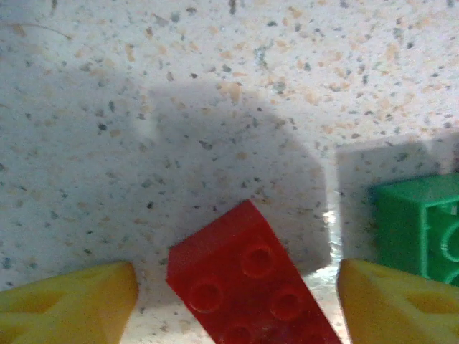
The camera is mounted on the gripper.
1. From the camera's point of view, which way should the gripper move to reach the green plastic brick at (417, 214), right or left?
right
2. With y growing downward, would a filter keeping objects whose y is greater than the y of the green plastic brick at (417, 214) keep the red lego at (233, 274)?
yes
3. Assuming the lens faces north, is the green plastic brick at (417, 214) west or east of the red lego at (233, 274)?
east
